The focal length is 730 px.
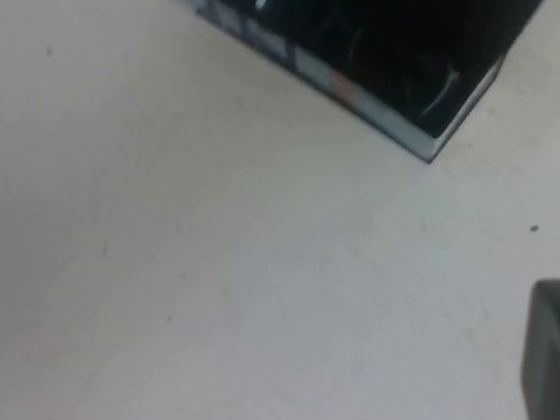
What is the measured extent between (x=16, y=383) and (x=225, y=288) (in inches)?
4.71

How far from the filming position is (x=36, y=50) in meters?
0.468

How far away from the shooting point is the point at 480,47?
38.5 cm

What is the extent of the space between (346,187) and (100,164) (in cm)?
14.5

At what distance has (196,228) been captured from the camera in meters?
0.418

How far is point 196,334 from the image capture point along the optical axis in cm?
39.6

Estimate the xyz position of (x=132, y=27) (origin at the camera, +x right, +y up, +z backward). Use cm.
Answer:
(-9.3, 11.5, -46.7)

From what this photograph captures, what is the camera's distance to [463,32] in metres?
0.390

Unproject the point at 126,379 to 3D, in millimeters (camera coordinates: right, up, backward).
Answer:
(-81, -89, -392)

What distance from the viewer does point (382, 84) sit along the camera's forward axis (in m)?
0.389

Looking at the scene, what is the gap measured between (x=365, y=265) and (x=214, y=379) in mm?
100

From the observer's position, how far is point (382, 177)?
41.6cm

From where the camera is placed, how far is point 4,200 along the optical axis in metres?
0.435
